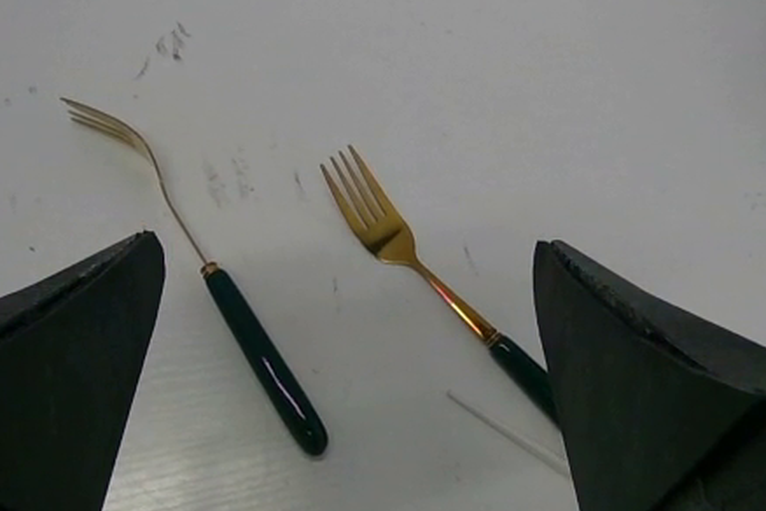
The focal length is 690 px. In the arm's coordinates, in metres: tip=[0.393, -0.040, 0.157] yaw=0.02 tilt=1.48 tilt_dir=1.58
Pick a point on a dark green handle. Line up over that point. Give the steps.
Dark green handle: pixel (287, 394)
Spot straight below the gripper: (308, 417)
Gap right in the image ≈ -0.009 m
Gap up in the image ≈ 0.008 m
Image right, in the arm's axes = (cos(yaw), sin(yaw)) = (cos(0.02), sin(0.02)) = (1.000, 0.020)
Image up, in the arm's axes = (-sin(yaw), cos(yaw)) = (-0.020, 1.000)
Move = gap right × image right + gap up × image up = -0.009 × (1.000, 0.020) + 0.008 × (-0.020, 1.000) = (-0.009, 0.008) m
Target = tip + move = (0.393, -0.040) + (-0.009, 0.008) = (0.384, -0.032) m
Length of the move = √((-0.009)² + 0.008²) = 0.012 m
Already lined up (within 0.02 m)? 0.012 < 0.02, so yes
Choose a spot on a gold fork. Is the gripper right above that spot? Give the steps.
Gold fork: pixel (371, 217)
Spot straight below the gripper: (308, 417)
Gap right in the image ≈ 0.023 m
Gap up in the image ≈ 0.092 m
Image right, in the arm's axes = (cos(yaw), sin(yaw)) = (cos(0.02), sin(0.02)) = (1.000, 0.020)
Image up, in the arm's axes = (-sin(yaw), cos(yaw)) = (-0.020, 1.000)
Move = gap right × image right + gap up × image up = 0.023 × (1.000, 0.020) + 0.092 × (-0.020, 1.000) = (0.021, 0.092) m
Target = tip + move = (0.393, -0.040) + (0.021, 0.092) = (0.414, 0.052) m
Length of the move = √(0.021² + 0.092²) = 0.094 m
Lined up (within 0.02 m)? 0.094 ≥ 0.02, so no
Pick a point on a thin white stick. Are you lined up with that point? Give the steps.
Thin white stick: pixel (546, 455)
Spot straight below the gripper: (308, 417)
Gap right in the image ≈ 0.097 m
Gap up in the image ≈ -0.008 m
Image right, in the arm's axes = (cos(yaw), sin(yaw)) = (cos(0.02), sin(0.02)) = (1.000, 0.020)
Image up, in the arm's axes = (-sin(yaw), cos(yaw)) = (-0.020, 1.000)
Move = gap right × image right + gap up × image up = 0.097 × (1.000, 0.020) + (-0.008) × (-0.020, 1.000) = (0.097, -0.006) m
Target = tip + move = (0.393, -0.040) + (0.097, -0.006) = (0.490, -0.046) m
Length of the move = √(0.097² + (-0.006)²) = 0.097 m
Lined up (within 0.02 m)? 0.097 ≥ 0.02, so no
